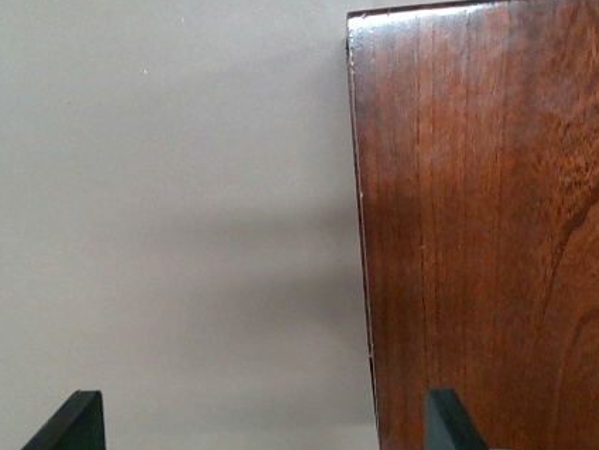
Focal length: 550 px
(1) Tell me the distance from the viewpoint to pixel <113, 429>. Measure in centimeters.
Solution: Around 64.8 centimeters.
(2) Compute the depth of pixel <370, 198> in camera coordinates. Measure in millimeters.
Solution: It's 352 millimeters away.
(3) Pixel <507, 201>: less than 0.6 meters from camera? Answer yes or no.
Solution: Yes
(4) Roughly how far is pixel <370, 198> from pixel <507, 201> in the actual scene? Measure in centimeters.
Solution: 8.7 centimeters
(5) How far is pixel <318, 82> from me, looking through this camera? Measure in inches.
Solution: Looks like 21.2 inches.
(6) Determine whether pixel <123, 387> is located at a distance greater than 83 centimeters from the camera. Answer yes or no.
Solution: No
